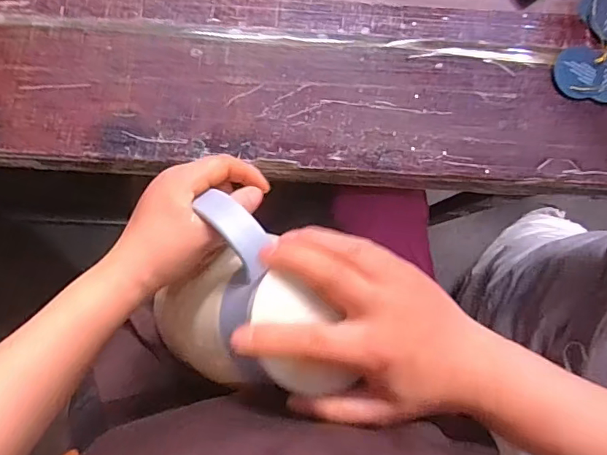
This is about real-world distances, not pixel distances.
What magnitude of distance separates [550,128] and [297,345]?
34.3 cm

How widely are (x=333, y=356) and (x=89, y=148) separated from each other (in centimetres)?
29.5

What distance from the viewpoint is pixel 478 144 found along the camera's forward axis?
0.461 m

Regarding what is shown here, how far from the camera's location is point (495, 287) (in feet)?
2.861

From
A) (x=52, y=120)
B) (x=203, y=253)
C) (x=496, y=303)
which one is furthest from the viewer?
(x=496, y=303)

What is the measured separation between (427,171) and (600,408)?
0.236 m

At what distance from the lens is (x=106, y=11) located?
0.447m

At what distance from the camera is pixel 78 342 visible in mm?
310

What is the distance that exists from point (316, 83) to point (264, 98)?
52mm

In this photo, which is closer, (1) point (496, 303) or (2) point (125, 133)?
(2) point (125, 133)

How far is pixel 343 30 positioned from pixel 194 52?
0.471ft

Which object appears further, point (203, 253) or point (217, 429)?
point (203, 253)

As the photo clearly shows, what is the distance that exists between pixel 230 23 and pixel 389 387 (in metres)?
0.352

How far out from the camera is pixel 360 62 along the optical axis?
46.1 centimetres

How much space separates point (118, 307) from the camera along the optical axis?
323 mm

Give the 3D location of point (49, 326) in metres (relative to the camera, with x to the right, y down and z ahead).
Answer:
(-0.161, 0.062, 0.311)

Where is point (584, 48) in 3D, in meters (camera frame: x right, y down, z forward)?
(0.275, -0.176, 0.477)

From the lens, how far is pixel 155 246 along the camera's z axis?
0.332m

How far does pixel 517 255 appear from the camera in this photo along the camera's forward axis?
882 millimetres

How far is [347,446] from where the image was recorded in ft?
0.856

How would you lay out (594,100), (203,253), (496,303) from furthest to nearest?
(496,303) → (594,100) → (203,253)

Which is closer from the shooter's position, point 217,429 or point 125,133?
point 217,429

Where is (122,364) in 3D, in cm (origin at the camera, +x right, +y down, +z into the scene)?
(-18.5, 13.9, 50.6)
